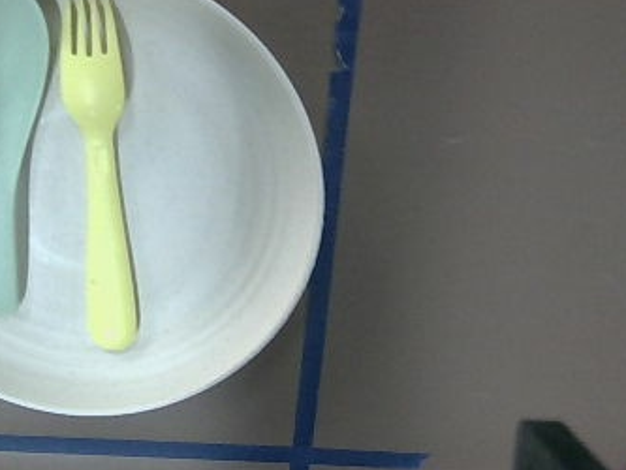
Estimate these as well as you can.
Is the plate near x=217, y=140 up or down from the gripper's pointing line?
In gripper coordinates, the vertical direction toward the plate near x=217, y=140 is up.
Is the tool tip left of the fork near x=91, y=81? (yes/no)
no
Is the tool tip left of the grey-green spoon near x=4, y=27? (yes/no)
no
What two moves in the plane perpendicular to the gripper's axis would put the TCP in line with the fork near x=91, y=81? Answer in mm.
The sideways and vertical offset from the gripper's axis to the fork near x=91, y=81 is 53 millimeters left and 57 millimeters up.
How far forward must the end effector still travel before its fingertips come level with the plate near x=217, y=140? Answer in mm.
It's 228 millimeters.
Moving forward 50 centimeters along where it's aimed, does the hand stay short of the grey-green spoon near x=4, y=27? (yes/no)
no
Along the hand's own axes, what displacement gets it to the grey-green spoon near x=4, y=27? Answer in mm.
Shift 86 millimeters left, 78 millimeters up and 201 millimeters forward.
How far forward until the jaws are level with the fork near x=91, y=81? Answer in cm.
20.6 centimeters forward.
